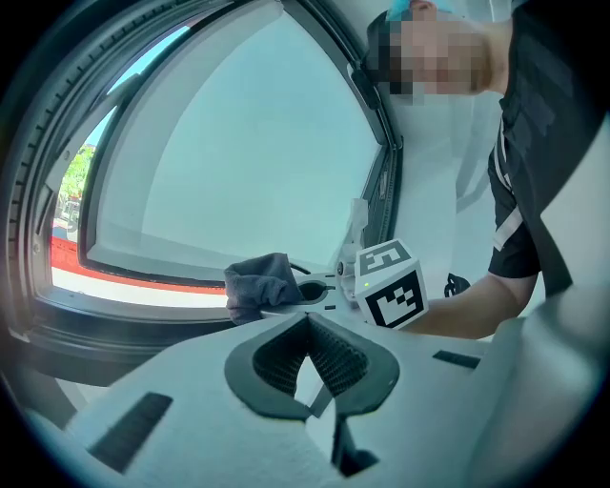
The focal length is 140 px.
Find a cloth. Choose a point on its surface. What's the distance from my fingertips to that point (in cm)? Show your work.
Where the fingertips would meet: pixel (314, 308), depth ≈ 11.0 cm
Cloth: pixel (259, 283), depth ≈ 16.0 cm
Ahead = object depth − fingertip depth = 16.0 − 11.0 = 5.0 cm
Right of the fingertips ≈ -6.0 cm
Down from the fingertips ≈ -0.6 cm
Straight-line distance = √(ahead² + right² + down²) = √(5.0² + (-6.0)² + (-0.6)²) = 7.8 cm
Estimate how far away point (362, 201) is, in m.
0.62
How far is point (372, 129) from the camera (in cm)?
55.4
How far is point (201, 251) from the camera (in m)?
0.27
